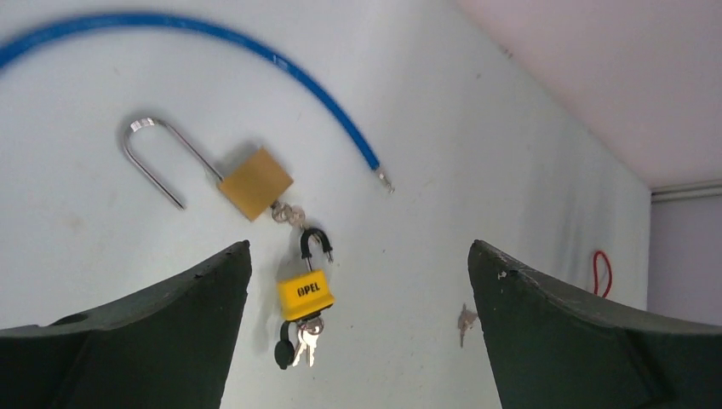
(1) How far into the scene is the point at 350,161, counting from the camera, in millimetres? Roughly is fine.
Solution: Depth: 406 millimetres.
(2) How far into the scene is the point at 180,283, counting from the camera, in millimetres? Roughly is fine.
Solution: Depth: 99 millimetres.
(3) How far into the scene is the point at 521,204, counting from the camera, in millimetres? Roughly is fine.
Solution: Depth: 562 millimetres.
